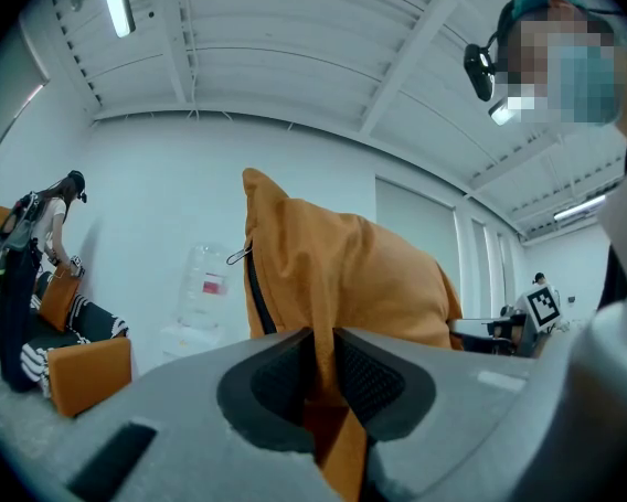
[INFO] the point at (233, 206) camera depth: 122 centimetres.
[INFO] the point at (428, 137) camera depth: 143 centimetres.
[INFO] the point at (388, 132) camera depth: 152 centimetres.
[INFO] the point at (233, 178) camera depth: 127 centimetres.
[INFO] the point at (293, 180) camera depth: 139 centimetres.
[INFO] the point at (325, 363) camera depth: 10 centimetres.
